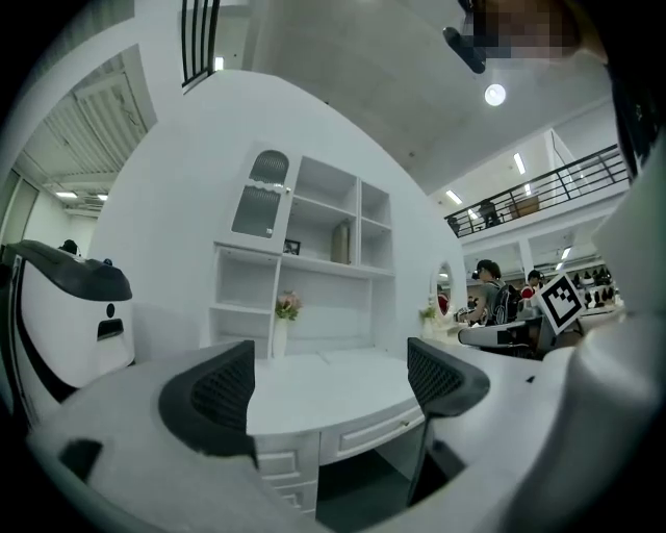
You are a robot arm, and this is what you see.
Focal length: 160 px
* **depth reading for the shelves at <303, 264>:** 0.82 m
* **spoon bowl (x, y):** not found
